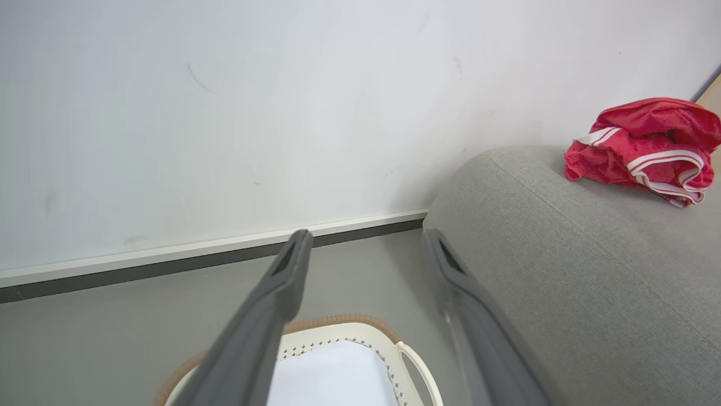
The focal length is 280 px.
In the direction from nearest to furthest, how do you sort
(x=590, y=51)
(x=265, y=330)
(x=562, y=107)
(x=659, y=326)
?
1. (x=265, y=330)
2. (x=659, y=326)
3. (x=590, y=51)
4. (x=562, y=107)

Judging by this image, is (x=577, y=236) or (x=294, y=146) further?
(x=294, y=146)

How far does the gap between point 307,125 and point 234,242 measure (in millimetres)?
278

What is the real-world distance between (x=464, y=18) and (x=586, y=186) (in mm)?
342

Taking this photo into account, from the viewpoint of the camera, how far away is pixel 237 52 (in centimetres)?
35.2

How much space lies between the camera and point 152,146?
0.381 m

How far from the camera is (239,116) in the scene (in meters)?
0.406

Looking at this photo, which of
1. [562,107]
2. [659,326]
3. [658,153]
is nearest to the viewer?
[659,326]

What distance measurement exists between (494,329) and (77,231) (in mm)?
588

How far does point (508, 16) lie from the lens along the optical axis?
19.01 inches

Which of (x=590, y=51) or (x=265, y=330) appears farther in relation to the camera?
(x=590, y=51)

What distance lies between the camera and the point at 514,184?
0.457m

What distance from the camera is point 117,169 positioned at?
380mm

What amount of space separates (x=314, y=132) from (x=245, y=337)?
450 mm

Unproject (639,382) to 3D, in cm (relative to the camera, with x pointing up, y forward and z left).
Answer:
(-20.2, 30.8, -33.4)

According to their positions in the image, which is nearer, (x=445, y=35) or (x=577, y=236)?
(x=577, y=236)

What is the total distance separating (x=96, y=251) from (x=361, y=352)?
0.473 m

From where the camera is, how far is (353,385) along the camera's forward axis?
396 millimetres

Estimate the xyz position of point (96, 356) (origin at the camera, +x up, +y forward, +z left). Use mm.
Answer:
(-221, 406, 413)

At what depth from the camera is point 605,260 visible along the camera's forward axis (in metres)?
0.354

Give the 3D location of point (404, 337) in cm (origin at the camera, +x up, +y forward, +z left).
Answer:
(-25.0, 55.7, -8.9)

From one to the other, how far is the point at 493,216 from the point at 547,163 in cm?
13.8

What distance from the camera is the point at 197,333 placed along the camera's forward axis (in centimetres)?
47.0
